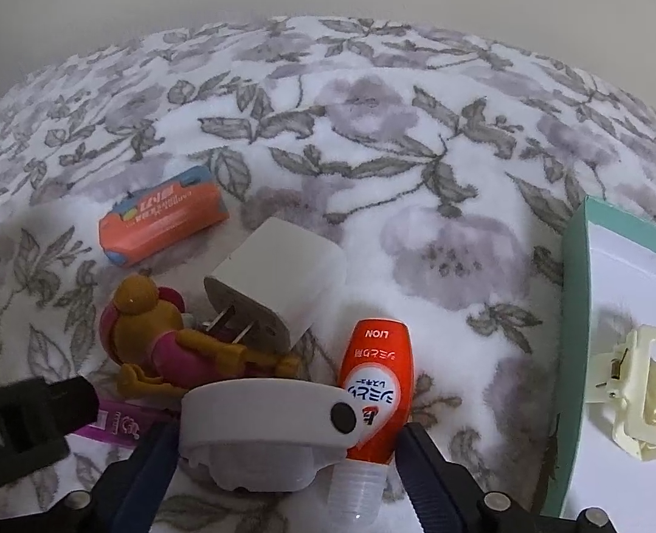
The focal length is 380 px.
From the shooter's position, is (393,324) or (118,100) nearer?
(393,324)

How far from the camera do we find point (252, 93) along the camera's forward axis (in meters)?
0.258

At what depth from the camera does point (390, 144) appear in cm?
21.5

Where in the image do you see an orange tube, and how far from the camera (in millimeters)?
(370, 396), 119 millimeters

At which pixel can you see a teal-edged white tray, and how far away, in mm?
(574, 323), 131 mm

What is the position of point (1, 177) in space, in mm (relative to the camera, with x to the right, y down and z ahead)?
(-333, -112, 275)

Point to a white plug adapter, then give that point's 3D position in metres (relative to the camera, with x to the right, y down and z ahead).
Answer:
(276, 277), at (-0.019, 0.004, 0.138)

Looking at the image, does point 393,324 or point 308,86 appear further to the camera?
point 308,86

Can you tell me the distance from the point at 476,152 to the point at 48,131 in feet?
1.325

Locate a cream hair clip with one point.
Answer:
[647,389]

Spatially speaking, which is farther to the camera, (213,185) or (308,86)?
(308,86)

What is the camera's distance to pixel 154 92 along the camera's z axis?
0.969 ft

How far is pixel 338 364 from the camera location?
0.147 m

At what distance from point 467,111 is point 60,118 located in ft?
1.295

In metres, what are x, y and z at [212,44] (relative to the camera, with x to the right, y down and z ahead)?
(-0.113, -0.245, 0.339)

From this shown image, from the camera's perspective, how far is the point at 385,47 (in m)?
0.294

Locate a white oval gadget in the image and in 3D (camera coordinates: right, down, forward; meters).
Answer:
[267, 431], at (-0.015, 0.041, 0.087)

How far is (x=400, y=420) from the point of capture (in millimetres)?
119

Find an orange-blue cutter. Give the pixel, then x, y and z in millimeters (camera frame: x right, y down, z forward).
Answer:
[162,216], at (-83, -28, 175)

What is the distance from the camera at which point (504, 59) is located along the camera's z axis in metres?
0.279

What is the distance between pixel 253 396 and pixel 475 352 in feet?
0.320

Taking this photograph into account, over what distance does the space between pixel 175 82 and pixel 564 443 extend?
0.377m

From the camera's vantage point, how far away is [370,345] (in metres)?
0.130
